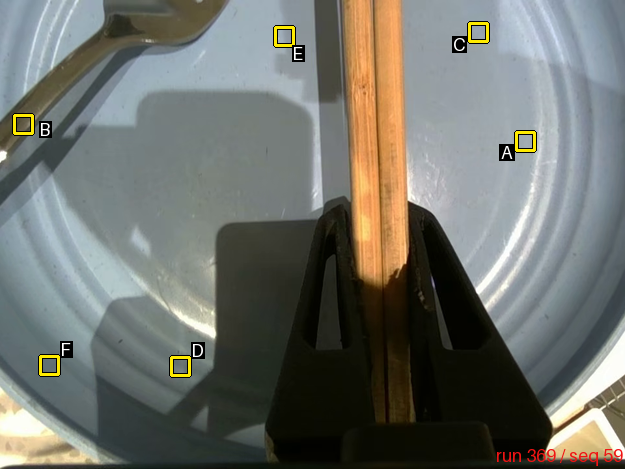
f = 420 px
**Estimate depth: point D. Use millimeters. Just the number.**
133

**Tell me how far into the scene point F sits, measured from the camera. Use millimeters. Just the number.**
119

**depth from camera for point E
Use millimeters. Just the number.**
136

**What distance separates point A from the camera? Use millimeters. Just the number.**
136

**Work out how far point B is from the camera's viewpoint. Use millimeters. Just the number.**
123

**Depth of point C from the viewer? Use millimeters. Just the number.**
136

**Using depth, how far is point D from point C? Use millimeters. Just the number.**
144

